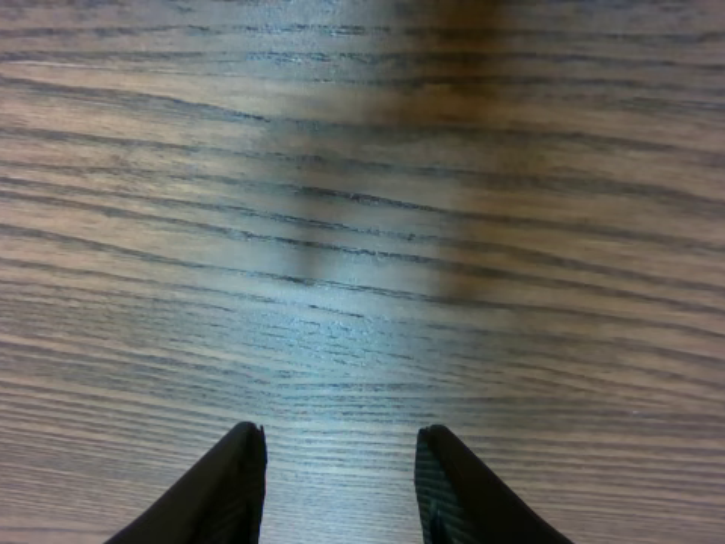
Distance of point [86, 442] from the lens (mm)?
It's about 150 millimeters away.

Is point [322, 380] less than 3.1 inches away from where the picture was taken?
No

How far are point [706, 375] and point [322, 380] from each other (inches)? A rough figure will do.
It's about 4 inches.

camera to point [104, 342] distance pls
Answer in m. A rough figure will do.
Around 0.13 meters.

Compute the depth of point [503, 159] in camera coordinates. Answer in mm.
The depth is 94 millimeters.

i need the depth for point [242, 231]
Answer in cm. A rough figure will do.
Depth: 11 centimeters.

